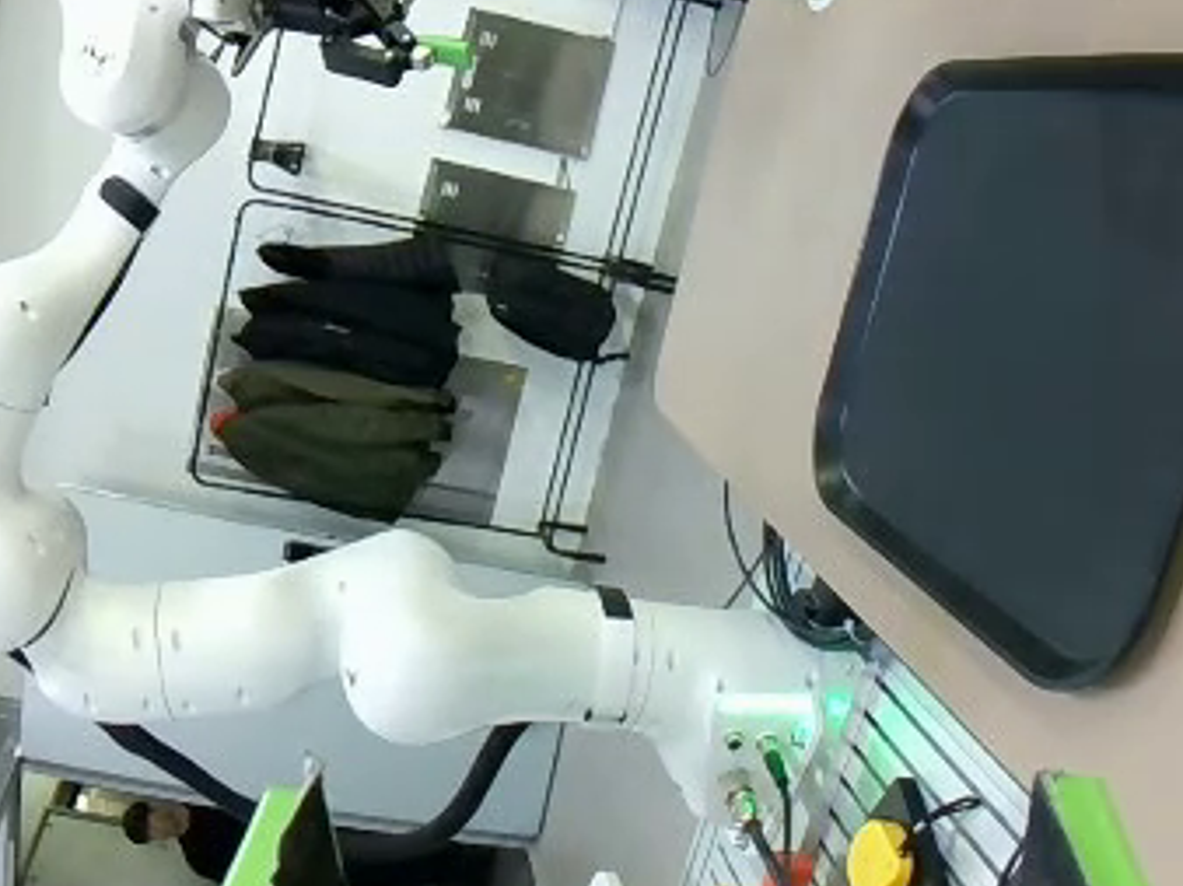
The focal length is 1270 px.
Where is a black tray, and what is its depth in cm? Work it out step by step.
Location: (1069, 239)
Endpoints: (962, 619), (1118, 59)
Size in the image = sqrt((1118 - 962)^2 + (619 - 59)^2) = 581 px
Actual size: about 26.4 cm
Depth = focal length * actual size / size in the image = 1270 * 26.4 / 581 = 57.7 cm
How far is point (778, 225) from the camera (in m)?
0.93
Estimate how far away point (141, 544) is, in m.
4.09
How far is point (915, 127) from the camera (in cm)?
71.8
